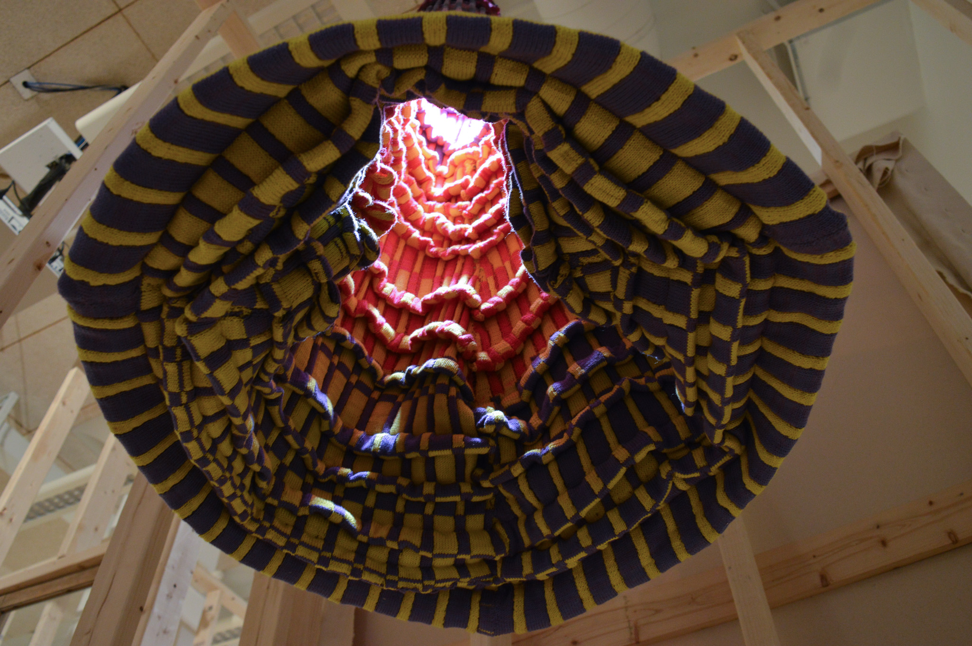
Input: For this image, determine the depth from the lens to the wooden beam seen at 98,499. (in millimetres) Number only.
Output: 2721
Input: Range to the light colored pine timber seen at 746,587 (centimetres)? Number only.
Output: 141.8
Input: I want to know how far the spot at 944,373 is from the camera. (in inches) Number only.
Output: 63.3
